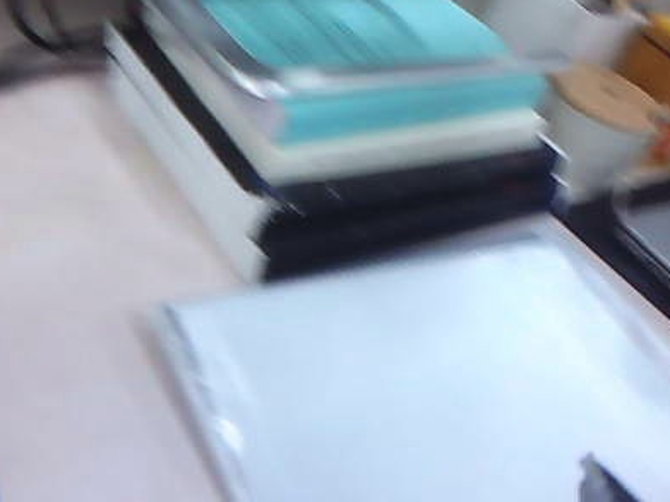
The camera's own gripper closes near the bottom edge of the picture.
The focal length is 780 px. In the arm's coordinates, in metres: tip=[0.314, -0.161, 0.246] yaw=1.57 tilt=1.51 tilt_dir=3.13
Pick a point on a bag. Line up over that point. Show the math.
Bag: at (460, 413)
Going straight down, the gripper lands: below the image
Offset right in the image ≈ 0.131 m
Offset up in the image ≈ 0.230 m
Image right, in the arm's axes = (cos(yaw), sin(yaw)) = (cos(1.57), sin(1.57)) = (0.001, 1.000)
Image up, in the arm's axes = (-sin(yaw), cos(yaw)) = (-1.000, 0.001)
Move = offset right · image right + offset up · image up = 0.131 · (0.001, 1.000) + 0.230 · (-1.000, 0.001) = (-0.230, 0.131) m
Target = tip + move = (0.314, -0.161) + (-0.230, 0.131) = (0.084, -0.030) m
Distance to move = √((-0.230)² + 0.131²) = 0.265 m
Already lined up (within 0.02 m)? 0.265 ≥ 0.02, so no
